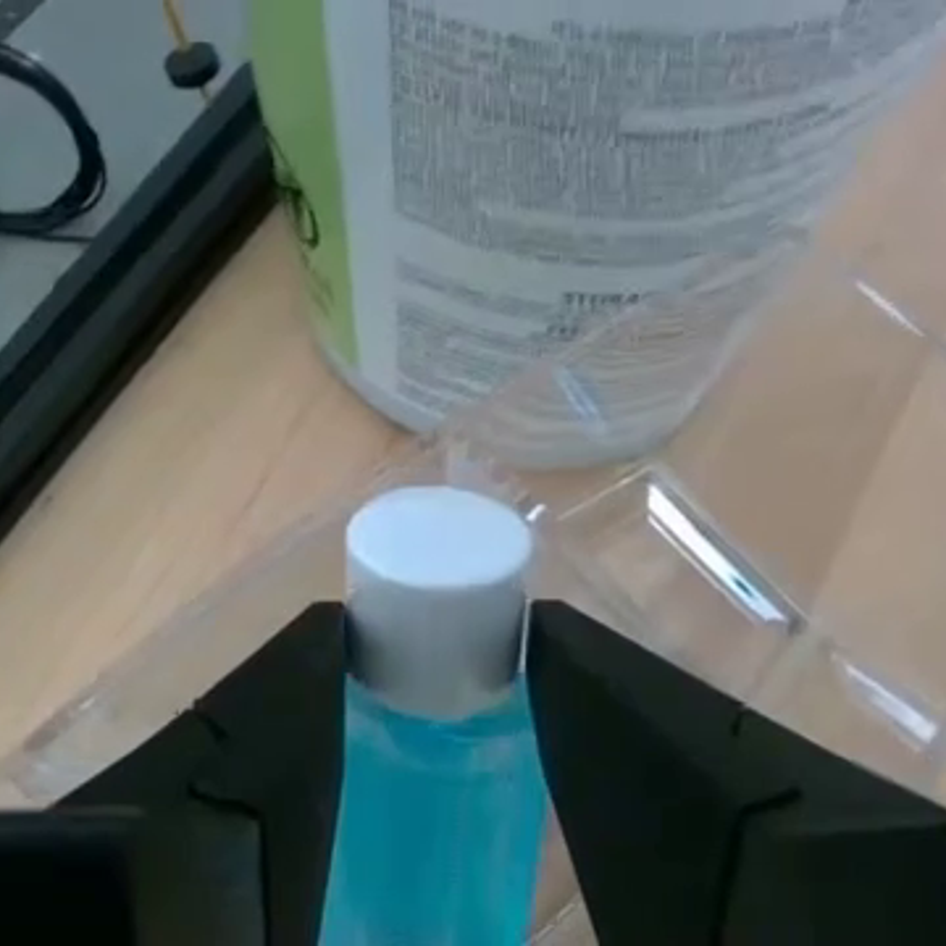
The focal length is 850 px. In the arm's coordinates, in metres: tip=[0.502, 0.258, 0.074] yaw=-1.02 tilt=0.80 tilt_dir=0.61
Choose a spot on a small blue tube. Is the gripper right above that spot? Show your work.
Small blue tube: at (427, 750)
Spot straight below the gripper: (432, 629)
Gap right in the image ≈ -0.002 m
Gap up in the image ≈ -0.014 m
Image right, in the arm's axes = (cos(yaw), sin(yaw)) = (cos(-1.02), sin(-1.02)) = (0.523, -0.852)
Image up, in the arm's axes = (-sin(yaw), cos(yaw)) = (0.852, 0.523)
Move = gap right × image right + gap up × image up = -0.002 × (0.523, -0.852) + (-0.014) × (0.852, 0.523) = (-0.013, -0.006) m
Goal = tip + move = (0.502, 0.258) + (-0.013, -0.006) = (0.489, 0.252) m
Distance to move = √((-0.013)² + (-0.006)²) = 0.014 m
Lined up (within 0.02 m)? 0.014 < 0.02, so yes
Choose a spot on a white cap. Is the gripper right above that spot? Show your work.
White cap: at (432, 576)
Spot straight below the gripper: (432, 629)
Gap right in the image ≈ 0.000 m
Gap up in the image ≈ 0.002 m
Image right, in the arm's axes = (cos(yaw), sin(yaw)) = (cos(-1.02), sin(-1.02)) = (0.523, -0.852)
Image up, in the arm's axes = (-sin(yaw), cos(yaw)) = (0.852, 0.523)
Move = gap right × image right + gap up × image up = 0.000 × (0.523, -0.852) + 0.002 × (0.852, 0.523) = (0.002, 0.001) m
Goal = tip + move = (0.502, 0.258) + (0.002, 0.001) = (0.504, 0.259) m
Distance to move = √(0.002² + 0.001²) = 0.002 m
Lined up (within 0.02 m)? 0.002 < 0.02, so yes
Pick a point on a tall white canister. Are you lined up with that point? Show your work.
Tall white canister: at (610, 185)
Spot straight below the gripper: (432, 629)
Gap right in the image ≈ 0.023 m
Gap up in the image ≈ 0.049 m
Image right, in the arm's axes = (cos(yaw), sin(yaw)) = (cos(-1.02), sin(-1.02)) = (0.523, -0.852)
Image up, in the arm's axes = (-sin(yaw), cos(yaw)) = (0.852, 0.523)
Move = gap right × image right + gap up × image up = 0.023 × (0.523, -0.852) + 0.049 × (0.852, 0.523) = (0.054, 0.006) m
Goal = tip + move = (0.502, 0.258) + (0.054, 0.006) = (0.556, 0.264) m
Distance to move = √(0.054² + 0.006²) = 0.054 m
Lined up (within 0.02 m)? 0.054 ≥ 0.02, so no
